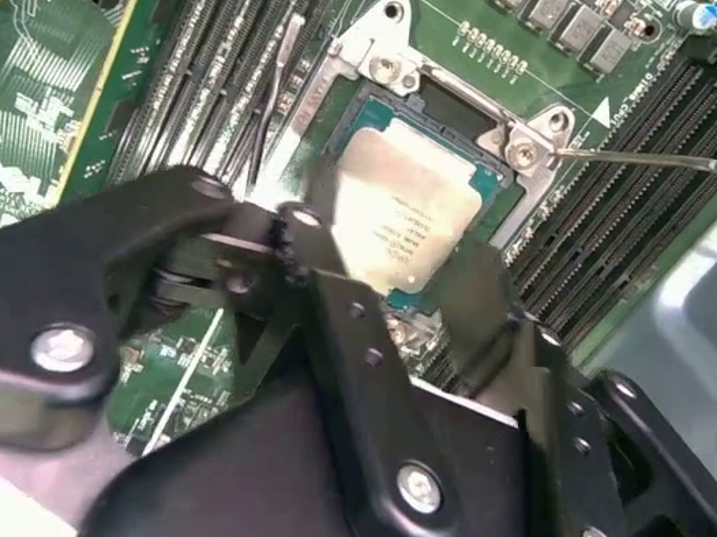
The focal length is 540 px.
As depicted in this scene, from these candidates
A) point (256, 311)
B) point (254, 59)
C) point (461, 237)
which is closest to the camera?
point (256, 311)

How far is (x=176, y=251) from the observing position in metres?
0.098

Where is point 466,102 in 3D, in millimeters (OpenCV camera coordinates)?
(30, -47, 150)

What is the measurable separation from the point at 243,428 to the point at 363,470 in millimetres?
16

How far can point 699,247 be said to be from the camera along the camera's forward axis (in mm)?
173

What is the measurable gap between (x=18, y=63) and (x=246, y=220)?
93mm

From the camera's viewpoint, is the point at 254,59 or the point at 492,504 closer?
the point at 492,504

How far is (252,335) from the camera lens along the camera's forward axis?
107 millimetres

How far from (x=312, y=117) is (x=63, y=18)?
0.071m

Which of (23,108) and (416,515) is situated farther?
(23,108)

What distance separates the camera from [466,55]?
0.480 feet

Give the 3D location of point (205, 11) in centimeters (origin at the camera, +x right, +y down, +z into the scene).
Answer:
(-4.0, -6.8, 14.0)

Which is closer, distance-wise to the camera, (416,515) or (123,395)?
(416,515)

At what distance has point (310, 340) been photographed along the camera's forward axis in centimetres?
8.3

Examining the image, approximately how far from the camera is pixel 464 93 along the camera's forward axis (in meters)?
0.149

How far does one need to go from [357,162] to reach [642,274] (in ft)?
0.335

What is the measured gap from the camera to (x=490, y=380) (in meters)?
0.119

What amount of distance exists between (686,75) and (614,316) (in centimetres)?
8.0

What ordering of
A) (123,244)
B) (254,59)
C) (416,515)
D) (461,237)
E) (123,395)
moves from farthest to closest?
(123,395) > (461,237) > (254,59) > (123,244) > (416,515)

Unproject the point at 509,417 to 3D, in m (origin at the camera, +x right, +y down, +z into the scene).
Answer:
(0.026, 0.026, 0.093)

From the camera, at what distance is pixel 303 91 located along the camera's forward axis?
0.150 meters

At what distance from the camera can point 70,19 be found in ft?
0.466
